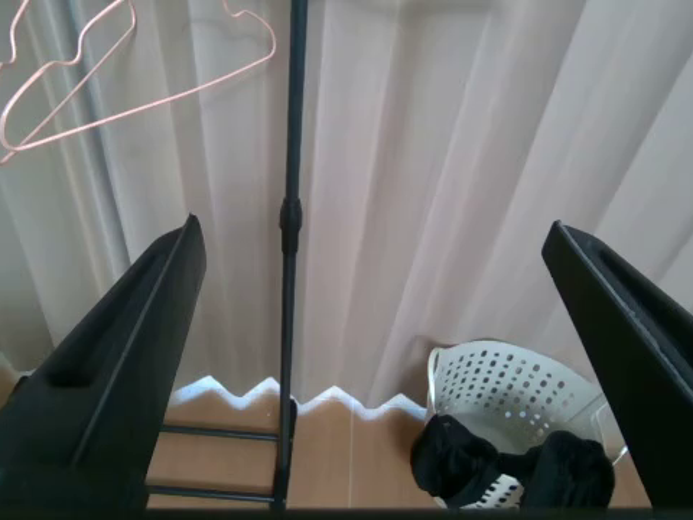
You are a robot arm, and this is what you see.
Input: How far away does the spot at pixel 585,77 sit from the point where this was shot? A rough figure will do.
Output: Around 75 centimeters
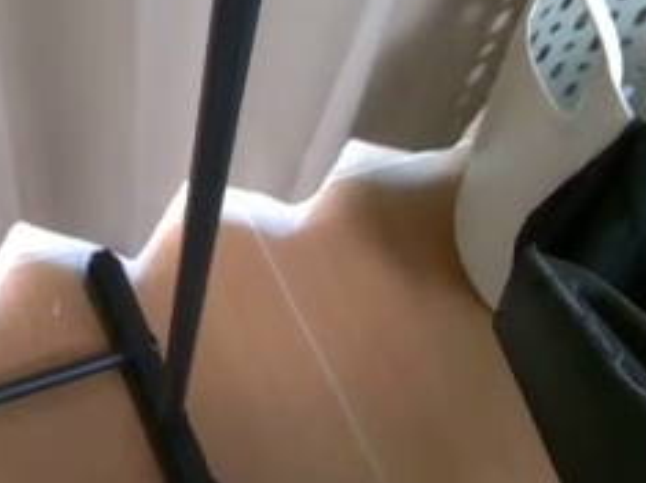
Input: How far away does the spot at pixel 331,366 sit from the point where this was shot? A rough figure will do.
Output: Around 97 centimeters
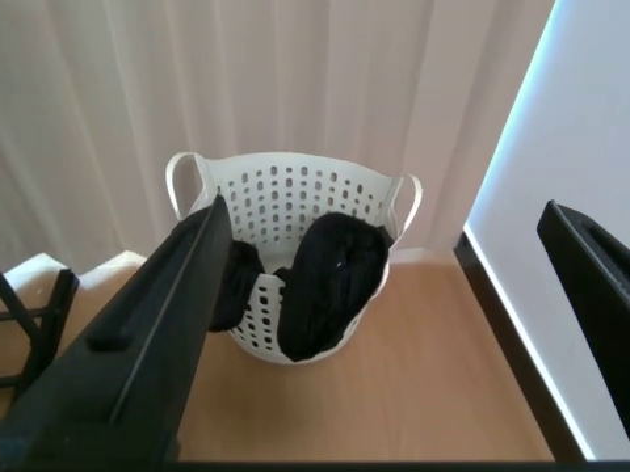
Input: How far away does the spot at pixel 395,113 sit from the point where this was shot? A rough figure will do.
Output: Around 89 centimeters
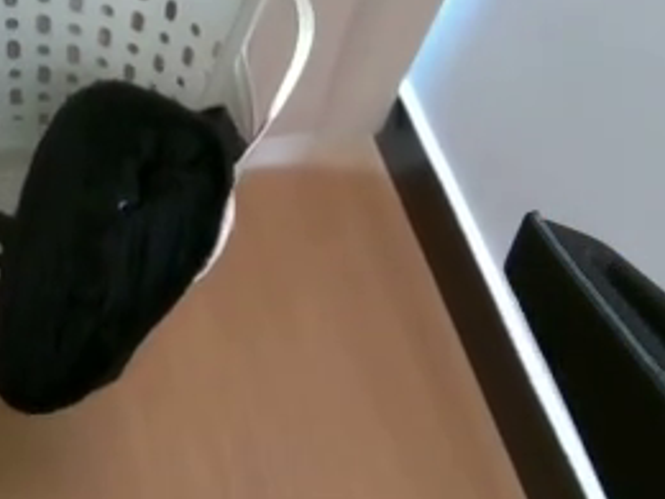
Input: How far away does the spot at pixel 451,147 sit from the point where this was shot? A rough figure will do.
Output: Around 104 centimeters
